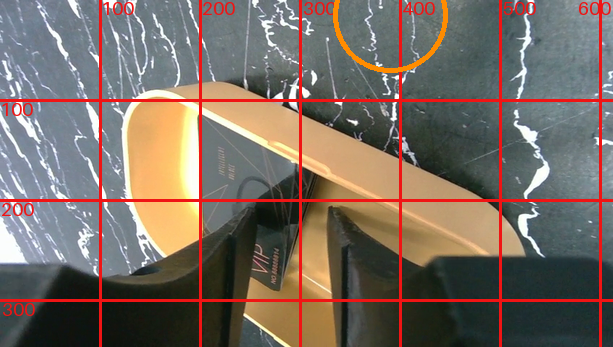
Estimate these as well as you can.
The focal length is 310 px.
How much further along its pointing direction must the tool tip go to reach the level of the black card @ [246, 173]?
0.009m
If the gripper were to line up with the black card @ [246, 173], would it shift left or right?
left
